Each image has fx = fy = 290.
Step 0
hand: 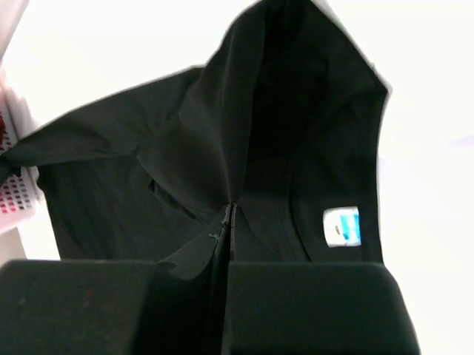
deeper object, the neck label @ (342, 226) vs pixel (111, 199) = pixel (111, 199)
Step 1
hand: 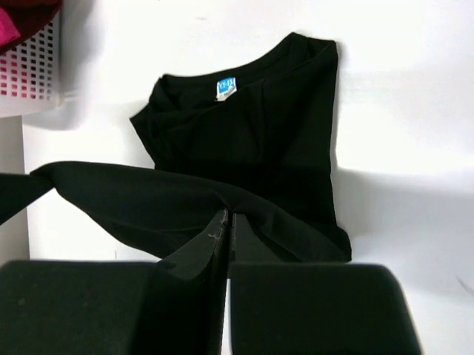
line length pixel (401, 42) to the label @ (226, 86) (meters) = 0.16
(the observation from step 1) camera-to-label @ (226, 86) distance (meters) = 0.30
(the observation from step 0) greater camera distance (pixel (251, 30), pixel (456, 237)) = pixel (251, 30)
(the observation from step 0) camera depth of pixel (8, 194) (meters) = 0.51
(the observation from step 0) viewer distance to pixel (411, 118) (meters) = 0.17
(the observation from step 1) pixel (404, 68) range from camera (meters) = 0.22
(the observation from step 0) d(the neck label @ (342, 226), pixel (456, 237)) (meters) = 0.07
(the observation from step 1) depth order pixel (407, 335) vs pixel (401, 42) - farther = pixel (401, 42)
